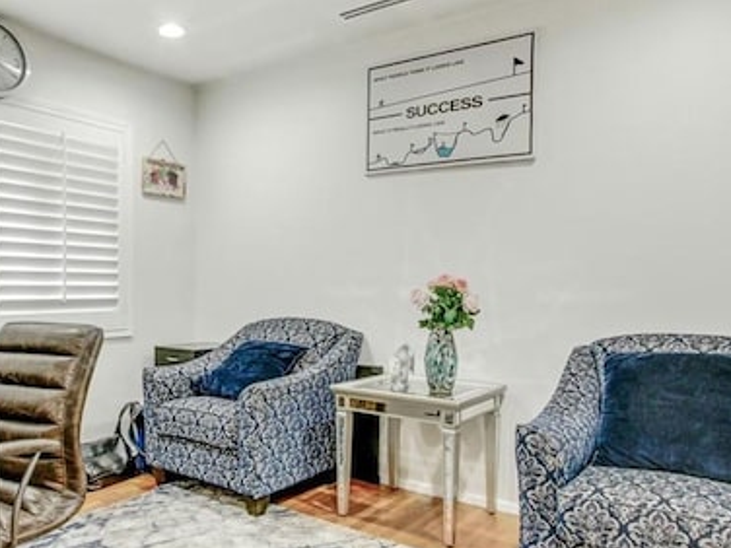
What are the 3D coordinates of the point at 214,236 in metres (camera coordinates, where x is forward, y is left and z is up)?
(4.45, 1.07, 0.27)

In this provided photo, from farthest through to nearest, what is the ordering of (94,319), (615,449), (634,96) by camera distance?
(94,319)
(634,96)
(615,449)

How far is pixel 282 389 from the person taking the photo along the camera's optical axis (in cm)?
314

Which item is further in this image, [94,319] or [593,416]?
[94,319]

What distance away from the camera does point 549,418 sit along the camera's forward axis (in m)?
2.52

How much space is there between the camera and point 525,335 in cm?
335

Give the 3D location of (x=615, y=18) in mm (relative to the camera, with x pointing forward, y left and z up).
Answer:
(3189, -1137, 1181)

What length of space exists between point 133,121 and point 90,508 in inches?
95.1

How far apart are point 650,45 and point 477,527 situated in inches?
92.1

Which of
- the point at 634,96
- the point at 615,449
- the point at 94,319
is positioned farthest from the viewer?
the point at 94,319

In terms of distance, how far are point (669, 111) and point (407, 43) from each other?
140cm

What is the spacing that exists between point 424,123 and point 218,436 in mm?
1994

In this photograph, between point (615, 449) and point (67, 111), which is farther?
point (67, 111)

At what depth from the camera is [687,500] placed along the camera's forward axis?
217 centimetres

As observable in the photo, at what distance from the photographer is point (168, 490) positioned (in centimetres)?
335

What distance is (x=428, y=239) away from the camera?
363cm

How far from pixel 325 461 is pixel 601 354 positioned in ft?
4.95

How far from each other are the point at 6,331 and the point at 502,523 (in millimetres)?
2392

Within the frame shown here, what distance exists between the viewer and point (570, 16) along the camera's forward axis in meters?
3.29

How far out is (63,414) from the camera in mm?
1943

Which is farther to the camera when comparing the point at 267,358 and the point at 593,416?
the point at 267,358

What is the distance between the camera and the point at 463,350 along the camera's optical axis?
11.5 ft

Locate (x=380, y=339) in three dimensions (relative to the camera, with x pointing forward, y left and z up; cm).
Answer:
(377, -7, -38)
